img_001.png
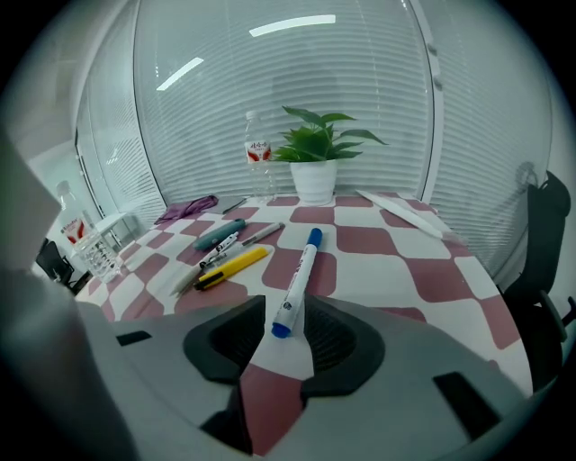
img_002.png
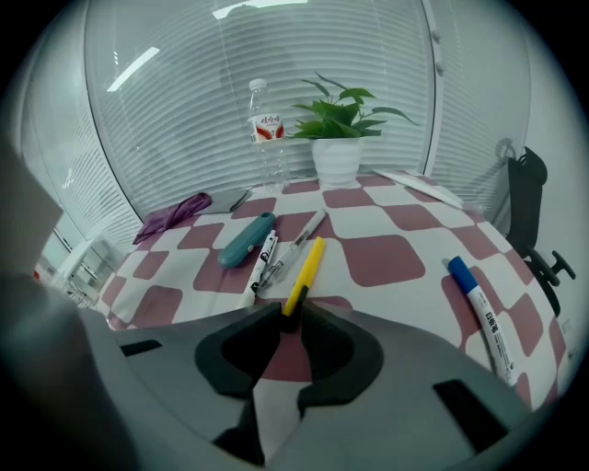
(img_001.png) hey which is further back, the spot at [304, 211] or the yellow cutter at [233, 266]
spot at [304, 211]
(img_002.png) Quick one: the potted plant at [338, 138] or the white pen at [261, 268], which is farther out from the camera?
potted plant
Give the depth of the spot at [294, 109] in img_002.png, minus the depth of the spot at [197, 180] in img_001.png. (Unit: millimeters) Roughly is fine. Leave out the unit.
-220
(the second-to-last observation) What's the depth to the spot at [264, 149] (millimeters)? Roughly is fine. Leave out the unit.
288
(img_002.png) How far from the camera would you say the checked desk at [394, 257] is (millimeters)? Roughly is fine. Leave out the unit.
130
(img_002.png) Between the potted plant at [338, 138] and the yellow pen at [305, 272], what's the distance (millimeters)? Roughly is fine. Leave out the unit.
215
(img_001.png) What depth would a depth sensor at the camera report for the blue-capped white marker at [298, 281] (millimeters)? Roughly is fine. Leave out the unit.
130
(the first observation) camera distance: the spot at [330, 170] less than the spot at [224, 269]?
no
